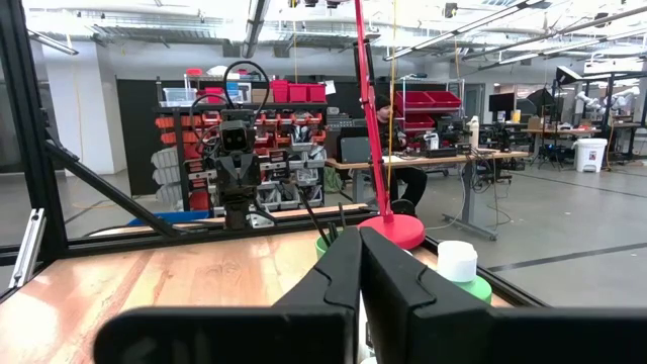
Tell me the distance from the camera to the spot at (118,166).
4.69 metres
So which is further, the spot at (324,201) or the spot at (585,172)?
the spot at (585,172)
whether the spot at (466,86) is farther from the viewer than the spot at (63,30)
Return a boolean.
true
whether the spot at (293,113) is farther from the viewer than the spot at (439,222)
Return a boolean.
false
